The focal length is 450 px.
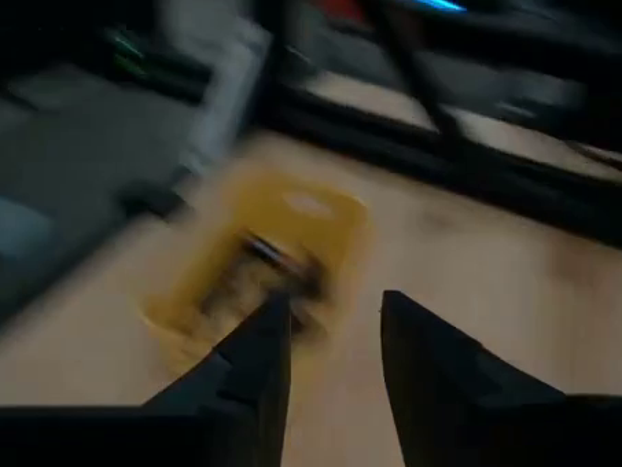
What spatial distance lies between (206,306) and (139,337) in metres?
0.048

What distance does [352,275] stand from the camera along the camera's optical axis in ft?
1.124

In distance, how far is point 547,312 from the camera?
0.329 meters

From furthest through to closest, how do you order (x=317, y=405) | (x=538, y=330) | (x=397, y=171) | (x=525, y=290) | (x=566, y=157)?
1. (x=566, y=157)
2. (x=397, y=171)
3. (x=525, y=290)
4. (x=538, y=330)
5. (x=317, y=405)

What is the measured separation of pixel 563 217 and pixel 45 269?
0.430 m

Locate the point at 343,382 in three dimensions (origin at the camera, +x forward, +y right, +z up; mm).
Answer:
(272, 19, -90)

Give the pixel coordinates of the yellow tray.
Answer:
[320, 227]

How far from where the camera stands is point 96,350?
274 mm

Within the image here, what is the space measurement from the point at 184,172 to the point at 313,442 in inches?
11.25

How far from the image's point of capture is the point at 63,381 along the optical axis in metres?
0.257

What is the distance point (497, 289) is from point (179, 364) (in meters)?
0.235

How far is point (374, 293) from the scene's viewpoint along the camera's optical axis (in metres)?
0.331

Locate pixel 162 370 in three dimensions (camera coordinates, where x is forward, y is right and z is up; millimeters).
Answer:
(268, -91, -84)

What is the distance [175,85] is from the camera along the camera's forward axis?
560 millimetres

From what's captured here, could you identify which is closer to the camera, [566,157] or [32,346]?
[32,346]

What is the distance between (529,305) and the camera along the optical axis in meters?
0.333

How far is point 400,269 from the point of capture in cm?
35.1

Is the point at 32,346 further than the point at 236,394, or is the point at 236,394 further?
the point at 32,346
